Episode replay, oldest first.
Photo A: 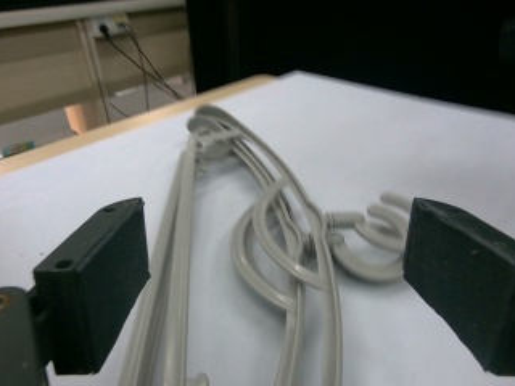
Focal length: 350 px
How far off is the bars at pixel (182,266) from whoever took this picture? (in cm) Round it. 27 cm
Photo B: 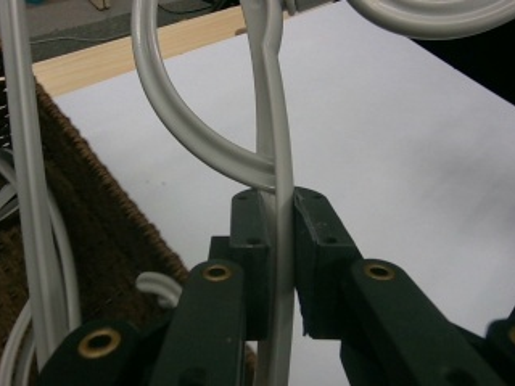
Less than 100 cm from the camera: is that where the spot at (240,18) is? yep
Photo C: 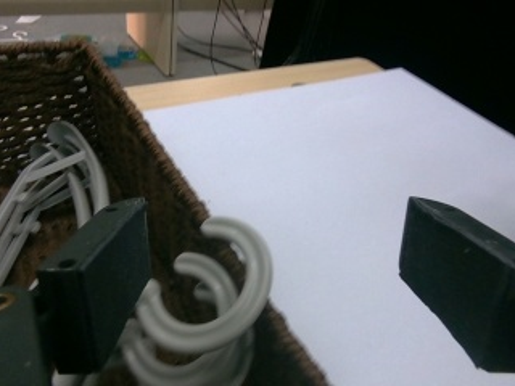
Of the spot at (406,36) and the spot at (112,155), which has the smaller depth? the spot at (112,155)
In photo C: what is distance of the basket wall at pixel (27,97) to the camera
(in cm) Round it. 29 cm
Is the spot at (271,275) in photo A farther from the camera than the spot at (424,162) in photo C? nope
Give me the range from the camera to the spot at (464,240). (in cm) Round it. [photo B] 40 cm
